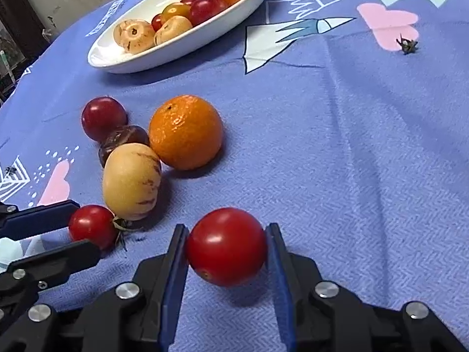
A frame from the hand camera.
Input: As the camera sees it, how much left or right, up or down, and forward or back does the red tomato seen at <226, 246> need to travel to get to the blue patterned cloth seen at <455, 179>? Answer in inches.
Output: 4.4 in right, 0.8 in up, 0.5 in forward
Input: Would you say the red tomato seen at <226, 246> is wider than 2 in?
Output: no
